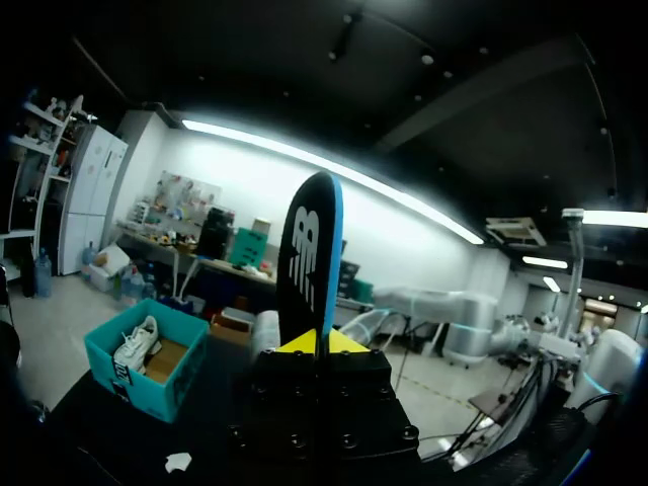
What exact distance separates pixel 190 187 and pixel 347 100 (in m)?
2.628

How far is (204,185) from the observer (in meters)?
2.815

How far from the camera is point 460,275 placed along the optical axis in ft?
13.554

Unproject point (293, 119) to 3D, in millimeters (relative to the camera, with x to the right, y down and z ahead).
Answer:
(-469, -1904, 2740)

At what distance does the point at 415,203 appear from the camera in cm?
317.9

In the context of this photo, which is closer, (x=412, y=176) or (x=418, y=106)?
(x=418, y=106)

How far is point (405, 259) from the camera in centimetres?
369.9

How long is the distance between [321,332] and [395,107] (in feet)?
9.553

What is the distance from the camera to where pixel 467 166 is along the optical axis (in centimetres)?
274.4

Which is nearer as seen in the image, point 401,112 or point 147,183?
point 401,112

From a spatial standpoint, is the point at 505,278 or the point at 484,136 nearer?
the point at 484,136

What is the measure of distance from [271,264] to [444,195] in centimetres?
335.8

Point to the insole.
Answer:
(313, 252)

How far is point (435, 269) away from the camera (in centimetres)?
391.2

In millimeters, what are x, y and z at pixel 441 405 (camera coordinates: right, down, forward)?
(1393, 1867, 1740)

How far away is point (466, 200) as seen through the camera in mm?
3692

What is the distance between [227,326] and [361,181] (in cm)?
272.6

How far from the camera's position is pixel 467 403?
1.751 metres
